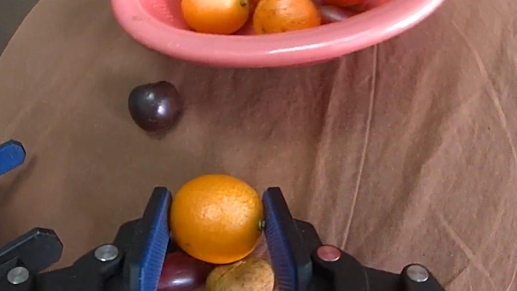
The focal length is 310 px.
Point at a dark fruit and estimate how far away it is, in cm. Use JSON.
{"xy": [155, 104], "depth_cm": 15.8}
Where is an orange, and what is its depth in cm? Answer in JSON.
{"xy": [216, 212], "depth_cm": 10.4}
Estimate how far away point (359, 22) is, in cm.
9.0
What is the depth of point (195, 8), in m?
0.16
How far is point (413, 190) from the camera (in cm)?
11.2
